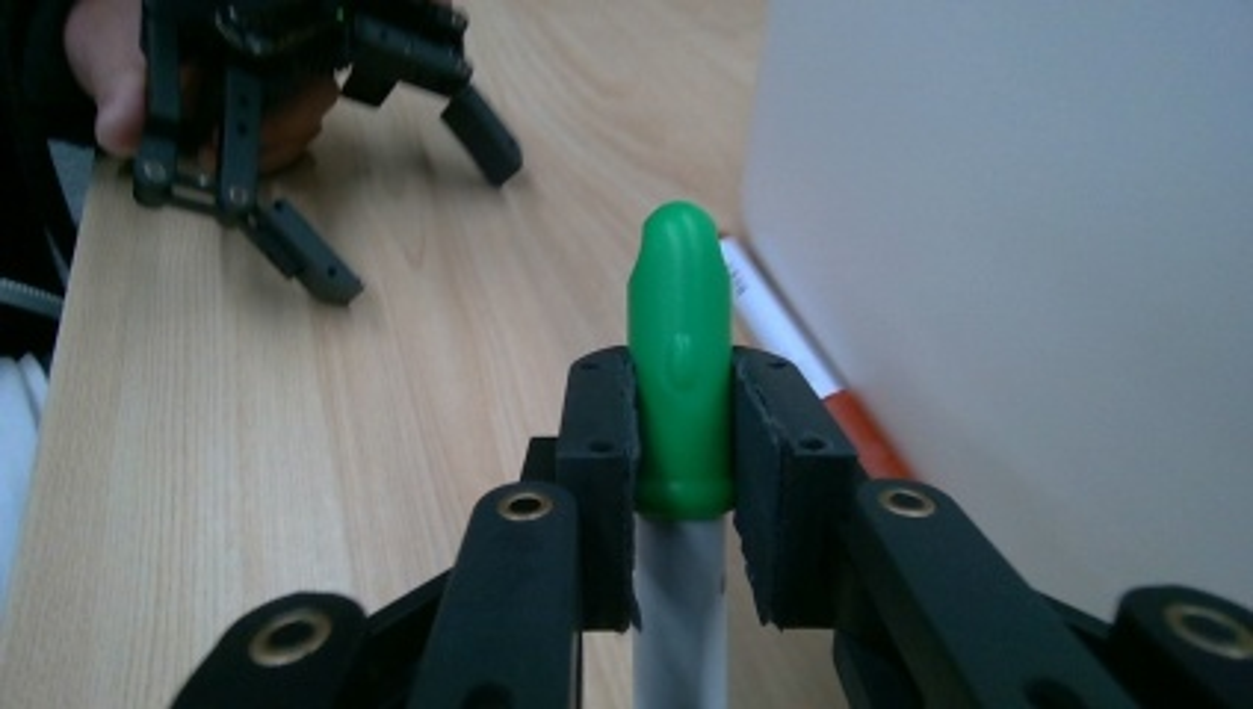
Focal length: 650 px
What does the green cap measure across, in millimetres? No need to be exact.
14 mm

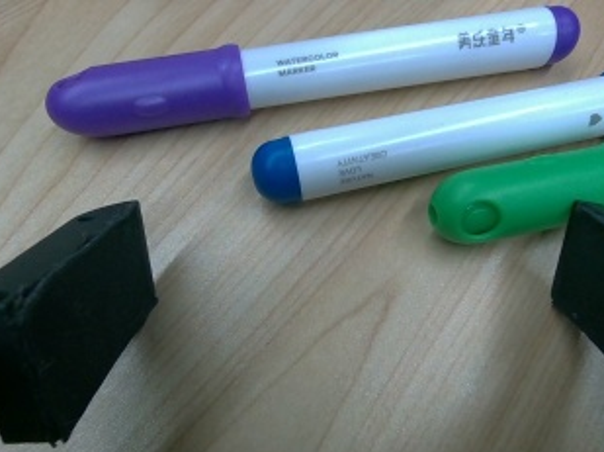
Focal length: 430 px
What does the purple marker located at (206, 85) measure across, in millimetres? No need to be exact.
14 mm

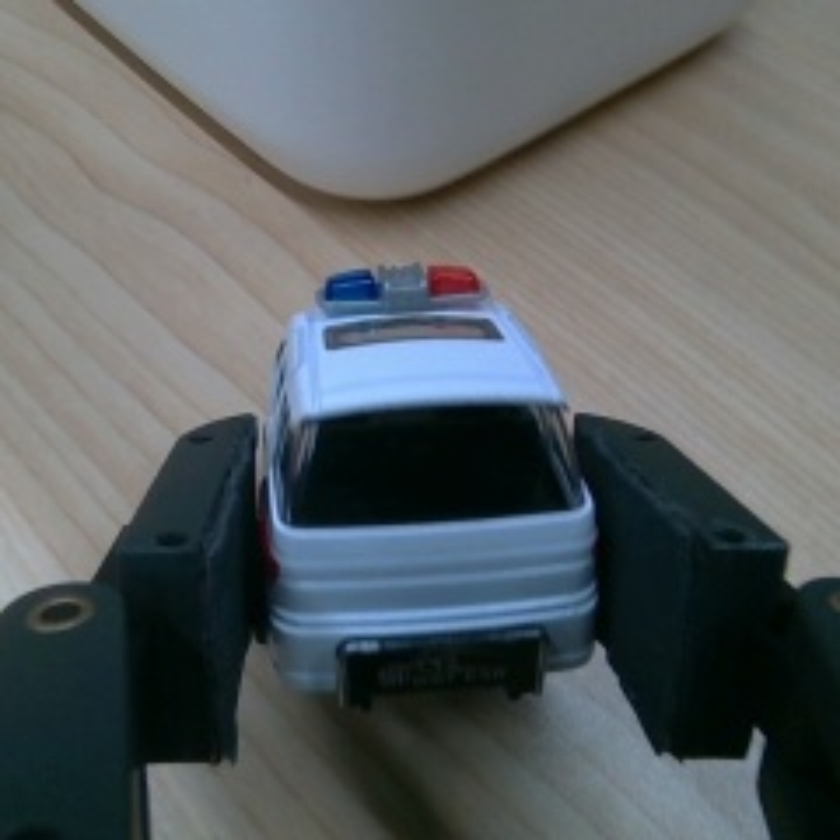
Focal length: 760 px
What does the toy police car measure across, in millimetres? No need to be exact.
33 mm

